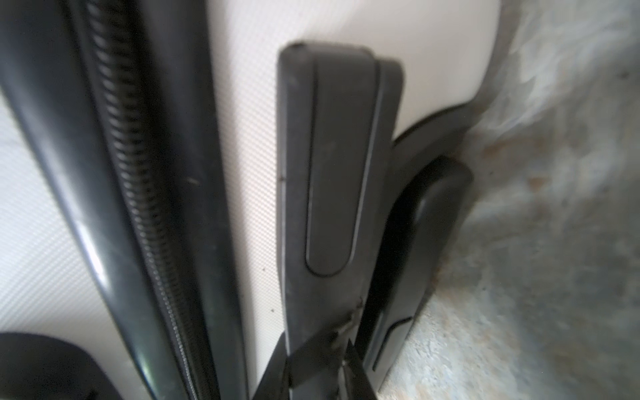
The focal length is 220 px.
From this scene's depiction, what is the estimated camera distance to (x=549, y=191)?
64 mm

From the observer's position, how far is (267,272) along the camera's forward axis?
0.075m

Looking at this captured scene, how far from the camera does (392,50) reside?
5.3 cm

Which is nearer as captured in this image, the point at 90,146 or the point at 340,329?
the point at 90,146

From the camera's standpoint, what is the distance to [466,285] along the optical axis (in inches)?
3.54

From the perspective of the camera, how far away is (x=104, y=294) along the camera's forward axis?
61mm

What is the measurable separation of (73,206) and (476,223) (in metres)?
0.121

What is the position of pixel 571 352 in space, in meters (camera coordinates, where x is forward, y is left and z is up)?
(0.060, -0.071, -0.034)

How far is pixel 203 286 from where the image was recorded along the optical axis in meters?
0.070

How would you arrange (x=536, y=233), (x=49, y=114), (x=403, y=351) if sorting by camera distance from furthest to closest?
(x=403, y=351) > (x=536, y=233) > (x=49, y=114)

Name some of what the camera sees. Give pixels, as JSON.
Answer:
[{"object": "black handle", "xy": [332, 173]}]

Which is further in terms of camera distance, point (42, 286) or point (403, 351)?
point (403, 351)

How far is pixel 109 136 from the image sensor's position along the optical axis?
46 millimetres

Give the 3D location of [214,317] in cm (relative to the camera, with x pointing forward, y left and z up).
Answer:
(7.6, 3.2, -3.2)

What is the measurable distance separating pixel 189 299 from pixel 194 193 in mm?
33

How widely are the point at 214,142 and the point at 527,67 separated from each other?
0.303ft

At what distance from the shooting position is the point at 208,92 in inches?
1.90

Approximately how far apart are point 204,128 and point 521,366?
0.114 meters
